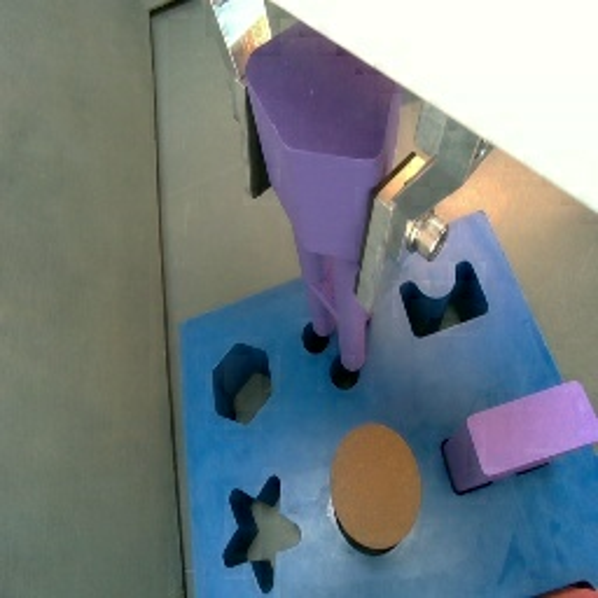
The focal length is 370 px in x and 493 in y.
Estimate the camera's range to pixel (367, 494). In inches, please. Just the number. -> 6.5
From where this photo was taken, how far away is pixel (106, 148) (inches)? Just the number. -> 13.9
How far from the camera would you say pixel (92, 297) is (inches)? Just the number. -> 11.3
